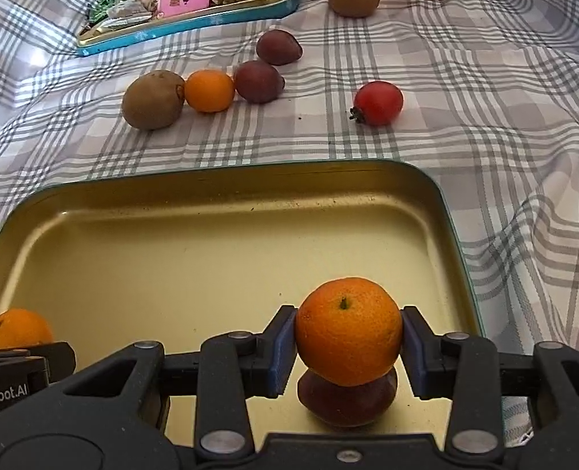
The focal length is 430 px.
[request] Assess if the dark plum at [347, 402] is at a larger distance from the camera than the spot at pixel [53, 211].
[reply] No
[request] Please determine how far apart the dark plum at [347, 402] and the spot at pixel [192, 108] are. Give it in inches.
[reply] 10.6
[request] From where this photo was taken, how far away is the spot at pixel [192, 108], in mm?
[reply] 344
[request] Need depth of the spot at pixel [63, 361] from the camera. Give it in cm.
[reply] 17.3
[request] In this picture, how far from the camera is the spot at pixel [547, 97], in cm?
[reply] 30.4
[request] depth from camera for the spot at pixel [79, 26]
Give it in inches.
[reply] 20.5
